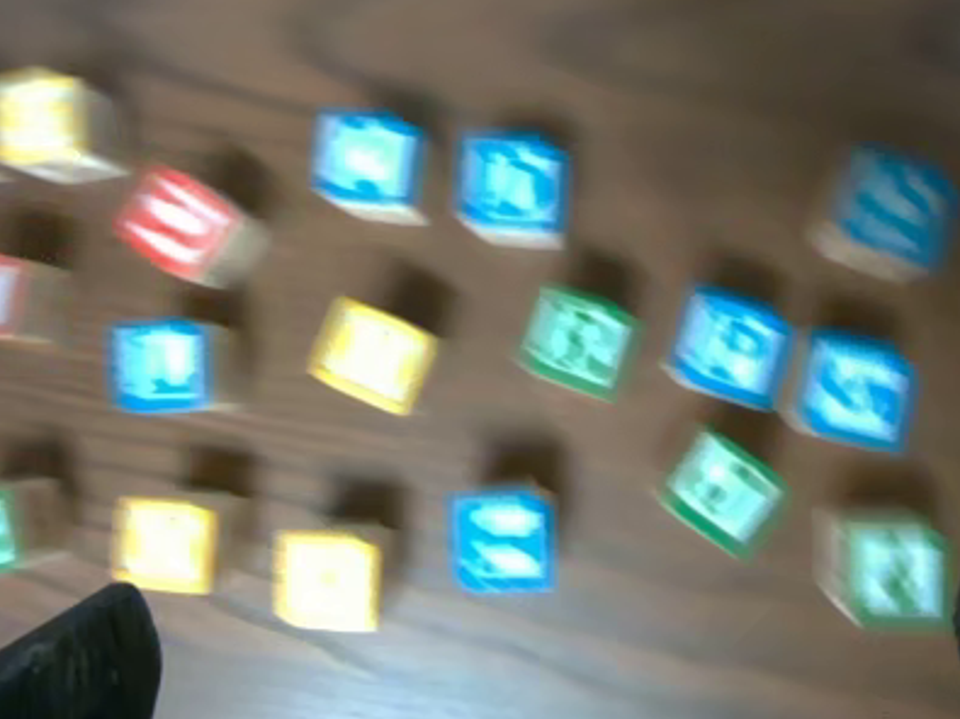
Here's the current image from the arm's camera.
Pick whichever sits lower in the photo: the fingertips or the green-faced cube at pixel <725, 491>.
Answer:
The fingertips
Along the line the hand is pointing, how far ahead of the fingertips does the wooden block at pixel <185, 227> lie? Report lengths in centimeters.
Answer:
20.0 cm
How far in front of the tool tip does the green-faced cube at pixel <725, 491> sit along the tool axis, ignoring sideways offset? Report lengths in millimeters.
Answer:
145 mm
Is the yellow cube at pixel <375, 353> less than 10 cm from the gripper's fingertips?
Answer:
No
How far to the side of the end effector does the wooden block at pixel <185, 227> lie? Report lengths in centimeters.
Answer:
12.5 cm to the left
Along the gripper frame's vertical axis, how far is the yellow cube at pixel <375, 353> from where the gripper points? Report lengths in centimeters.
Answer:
4.6 cm down
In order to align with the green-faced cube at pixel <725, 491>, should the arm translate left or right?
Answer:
Right
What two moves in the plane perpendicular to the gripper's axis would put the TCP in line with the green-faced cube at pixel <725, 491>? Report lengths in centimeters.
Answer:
6.3 cm to the right, 8.2 cm down
